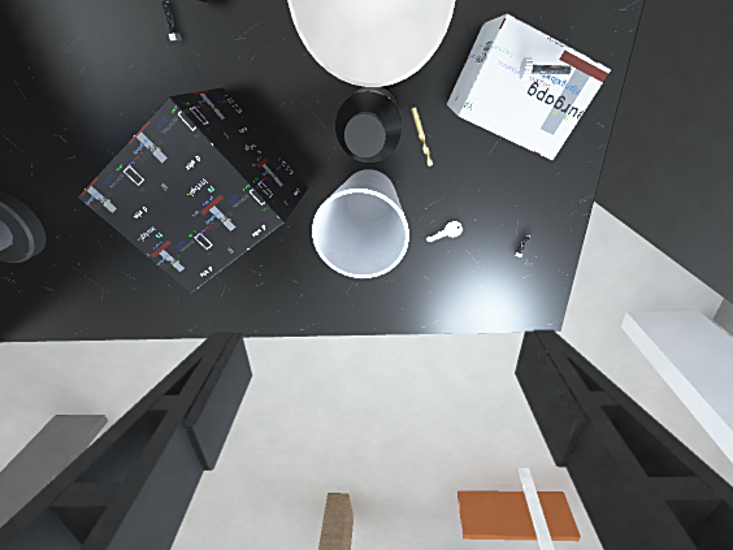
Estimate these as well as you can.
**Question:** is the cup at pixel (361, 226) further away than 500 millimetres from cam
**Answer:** nope

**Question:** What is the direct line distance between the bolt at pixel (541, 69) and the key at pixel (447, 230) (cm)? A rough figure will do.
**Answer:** 19

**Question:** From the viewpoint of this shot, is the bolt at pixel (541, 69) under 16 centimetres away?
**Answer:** nope

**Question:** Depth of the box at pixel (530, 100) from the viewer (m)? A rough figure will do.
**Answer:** 0.27

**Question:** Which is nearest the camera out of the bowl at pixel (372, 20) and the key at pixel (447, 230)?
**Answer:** bowl

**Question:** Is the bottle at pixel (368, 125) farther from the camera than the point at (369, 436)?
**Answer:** nope

